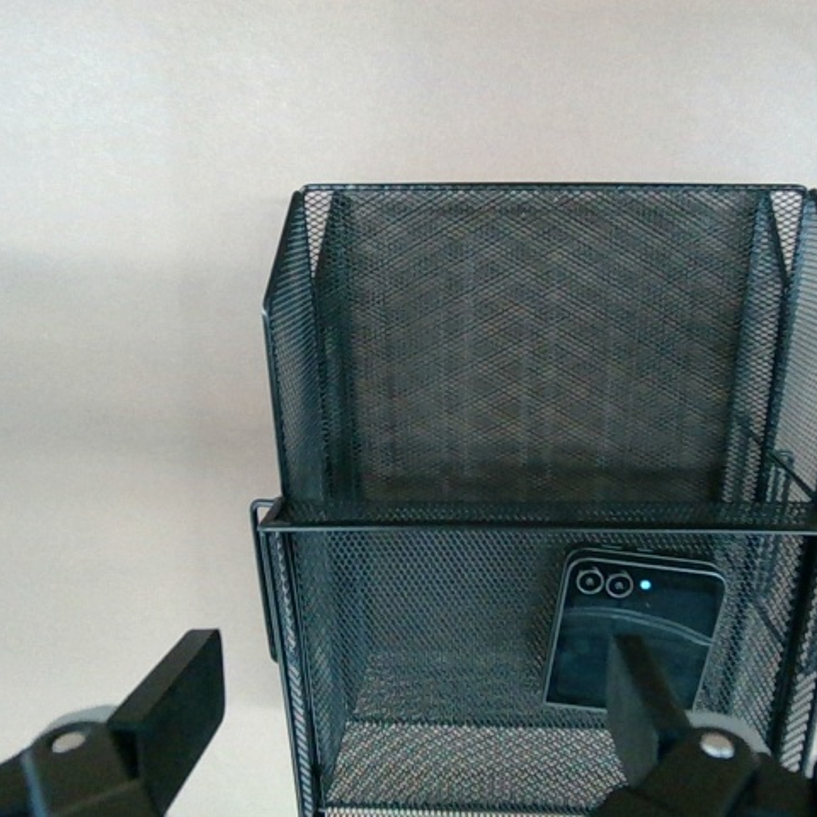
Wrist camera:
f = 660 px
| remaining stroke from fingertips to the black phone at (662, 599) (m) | 0.13 |
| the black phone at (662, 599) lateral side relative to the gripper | right |
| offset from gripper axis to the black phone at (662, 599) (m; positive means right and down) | 0.10, 0.04 |
